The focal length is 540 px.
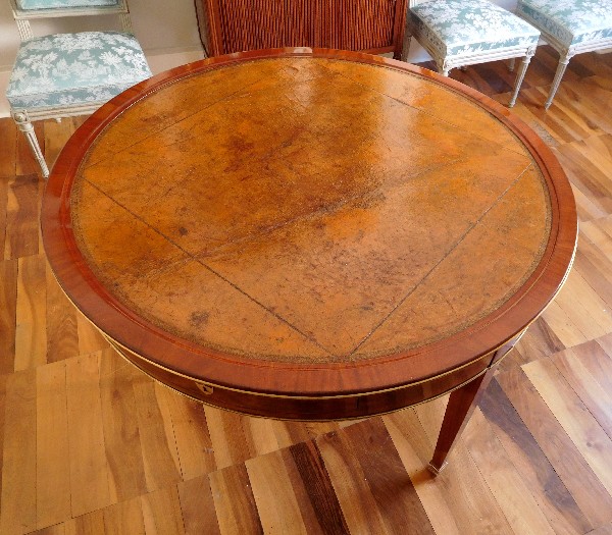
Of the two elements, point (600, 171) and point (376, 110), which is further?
point (600, 171)

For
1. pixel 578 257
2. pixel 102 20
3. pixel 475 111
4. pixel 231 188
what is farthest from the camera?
pixel 102 20

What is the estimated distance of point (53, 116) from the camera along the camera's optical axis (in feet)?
5.69

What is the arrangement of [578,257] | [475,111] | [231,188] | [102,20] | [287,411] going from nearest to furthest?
[287,411] → [231,188] → [475,111] → [578,257] → [102,20]

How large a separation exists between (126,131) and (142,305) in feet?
1.61

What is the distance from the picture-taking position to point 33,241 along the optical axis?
68.7 inches

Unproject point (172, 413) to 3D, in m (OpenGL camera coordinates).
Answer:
(-0.33, -0.36, -1.35)

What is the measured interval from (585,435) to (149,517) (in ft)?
3.40

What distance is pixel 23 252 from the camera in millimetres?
1711

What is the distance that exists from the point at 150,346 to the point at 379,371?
1.08 feet

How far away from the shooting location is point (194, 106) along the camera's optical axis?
1.22m

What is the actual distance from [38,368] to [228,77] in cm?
90

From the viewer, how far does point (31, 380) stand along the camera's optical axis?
4.60 ft

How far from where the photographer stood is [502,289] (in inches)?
33.4

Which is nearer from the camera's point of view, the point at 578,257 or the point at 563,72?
the point at 578,257

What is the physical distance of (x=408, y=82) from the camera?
1307mm

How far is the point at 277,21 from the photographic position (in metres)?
1.92

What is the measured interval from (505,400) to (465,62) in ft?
4.18

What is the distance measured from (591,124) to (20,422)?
2.31m

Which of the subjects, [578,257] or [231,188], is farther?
[578,257]

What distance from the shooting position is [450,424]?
3.59 feet

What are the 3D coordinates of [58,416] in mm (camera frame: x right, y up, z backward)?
(-611, -368, -1338)

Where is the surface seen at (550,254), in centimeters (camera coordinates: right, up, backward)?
(40, 2, -89)
